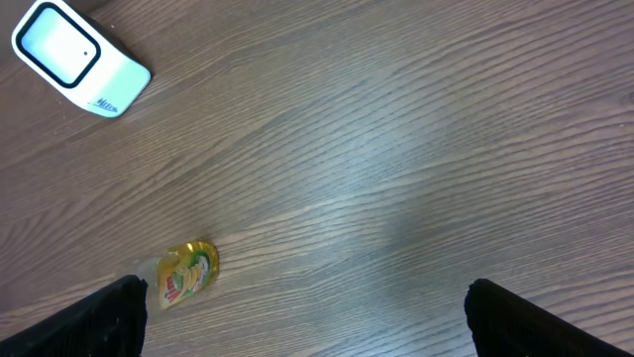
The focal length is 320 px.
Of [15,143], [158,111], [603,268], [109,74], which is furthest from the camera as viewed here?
[15,143]

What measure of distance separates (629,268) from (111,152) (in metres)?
0.632

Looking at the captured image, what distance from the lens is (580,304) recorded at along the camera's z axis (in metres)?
0.328

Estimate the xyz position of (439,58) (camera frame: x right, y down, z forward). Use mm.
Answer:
(143, -136, 365)

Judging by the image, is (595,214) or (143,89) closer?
(595,214)

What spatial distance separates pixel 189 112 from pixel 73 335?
403 mm

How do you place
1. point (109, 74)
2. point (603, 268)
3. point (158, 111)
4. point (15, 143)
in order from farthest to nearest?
point (15, 143) > point (158, 111) > point (109, 74) > point (603, 268)

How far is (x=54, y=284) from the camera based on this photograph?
467mm

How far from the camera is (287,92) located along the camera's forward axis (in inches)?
15.80

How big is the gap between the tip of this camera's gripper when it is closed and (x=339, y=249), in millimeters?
294

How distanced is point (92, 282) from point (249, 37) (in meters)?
0.406

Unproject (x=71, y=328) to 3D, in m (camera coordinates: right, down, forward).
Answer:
(-0.048, 0.030, 0.062)

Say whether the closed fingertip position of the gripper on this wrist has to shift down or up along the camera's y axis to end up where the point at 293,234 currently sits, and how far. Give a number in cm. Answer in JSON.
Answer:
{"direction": "down", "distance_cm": 3.6}

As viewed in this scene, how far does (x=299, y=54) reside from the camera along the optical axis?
400 millimetres

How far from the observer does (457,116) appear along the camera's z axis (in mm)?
359

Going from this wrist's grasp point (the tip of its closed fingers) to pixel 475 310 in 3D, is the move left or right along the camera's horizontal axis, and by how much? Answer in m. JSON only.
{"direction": "right", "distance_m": 0.047}

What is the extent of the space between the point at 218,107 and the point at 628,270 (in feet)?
1.602

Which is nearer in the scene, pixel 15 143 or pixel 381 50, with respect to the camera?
pixel 381 50

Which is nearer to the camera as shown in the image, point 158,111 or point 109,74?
point 109,74

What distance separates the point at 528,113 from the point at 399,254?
8.17 inches

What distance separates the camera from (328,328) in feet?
1.254

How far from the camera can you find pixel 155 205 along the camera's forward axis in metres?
0.436

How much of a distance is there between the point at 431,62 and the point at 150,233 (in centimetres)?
42.0

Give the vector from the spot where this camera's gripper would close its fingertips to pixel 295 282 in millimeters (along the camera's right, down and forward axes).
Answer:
(-22, 93, 298)

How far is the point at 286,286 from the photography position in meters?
0.394

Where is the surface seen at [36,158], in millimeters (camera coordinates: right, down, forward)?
(-421, -29, 482)

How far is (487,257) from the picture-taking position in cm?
34.8
